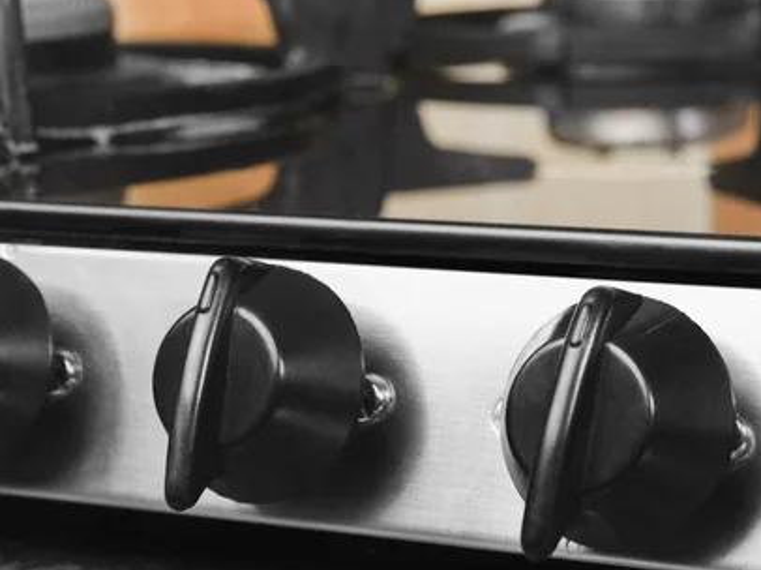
> I'm about to grab the knob stem @ (x=570, y=420). How wide is it? (Unit: cm)
around 0.8 centimetres
> For this image, determine the depth of the gas burner @ (x=703, y=0). (Unit: cm)
around 76.4 centimetres
> gripper aperture needed for the round knob dial @ (x=617, y=424)? (Unit: cm)
around 4.3 centimetres
> Next: overall length of the knob stem @ (x=570, y=420). (Unit: cm)
around 5.0 centimetres
